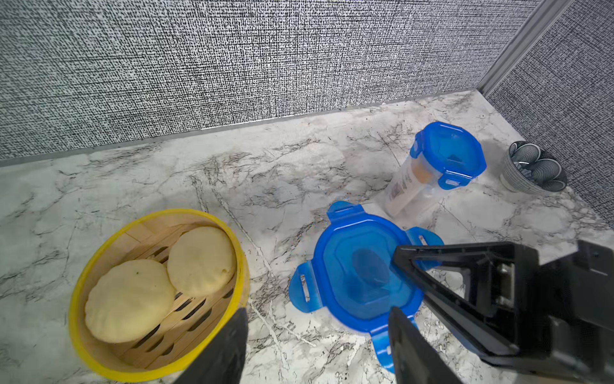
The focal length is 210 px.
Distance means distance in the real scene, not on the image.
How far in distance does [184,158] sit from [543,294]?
43.7 centimetres

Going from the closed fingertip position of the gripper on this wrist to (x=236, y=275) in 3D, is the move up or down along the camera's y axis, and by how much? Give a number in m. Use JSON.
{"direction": "down", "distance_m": 0.041}

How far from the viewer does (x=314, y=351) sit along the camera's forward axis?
26.6 centimetres

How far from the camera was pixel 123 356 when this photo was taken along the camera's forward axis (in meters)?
0.217

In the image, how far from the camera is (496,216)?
41.1cm

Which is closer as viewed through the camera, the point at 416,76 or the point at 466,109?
the point at 416,76

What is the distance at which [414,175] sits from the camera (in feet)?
0.957

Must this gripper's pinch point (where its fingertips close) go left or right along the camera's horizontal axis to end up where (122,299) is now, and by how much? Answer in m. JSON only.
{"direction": "left", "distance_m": 0.183}

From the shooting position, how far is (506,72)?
1.950 feet

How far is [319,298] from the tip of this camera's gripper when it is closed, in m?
0.063

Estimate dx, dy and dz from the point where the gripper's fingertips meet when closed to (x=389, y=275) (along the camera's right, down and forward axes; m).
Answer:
(0.056, 0.005, 0.065)

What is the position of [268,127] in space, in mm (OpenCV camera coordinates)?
(-89, -125, 421)

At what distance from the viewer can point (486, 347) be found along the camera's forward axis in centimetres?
12.8

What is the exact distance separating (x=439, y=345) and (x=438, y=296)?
8.60 inches

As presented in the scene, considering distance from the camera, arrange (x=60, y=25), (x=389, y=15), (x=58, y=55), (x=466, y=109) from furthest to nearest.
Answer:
(x=466, y=109) → (x=389, y=15) → (x=58, y=55) → (x=60, y=25)

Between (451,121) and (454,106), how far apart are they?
0.209 ft

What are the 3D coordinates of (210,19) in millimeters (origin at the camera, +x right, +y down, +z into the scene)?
(-149, -237, 308)

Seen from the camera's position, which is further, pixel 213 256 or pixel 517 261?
pixel 213 256

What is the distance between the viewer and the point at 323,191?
374 mm

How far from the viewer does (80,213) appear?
29.6 centimetres

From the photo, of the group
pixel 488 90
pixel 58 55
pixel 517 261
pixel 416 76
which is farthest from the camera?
pixel 488 90

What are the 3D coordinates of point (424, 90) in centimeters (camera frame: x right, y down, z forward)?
(29.2, -25.9, 56.6)

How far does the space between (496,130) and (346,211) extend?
58.2cm

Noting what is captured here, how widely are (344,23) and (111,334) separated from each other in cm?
50.0

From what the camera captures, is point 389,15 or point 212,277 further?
point 389,15

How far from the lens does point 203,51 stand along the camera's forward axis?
0.335 metres

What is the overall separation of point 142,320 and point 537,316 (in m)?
0.308
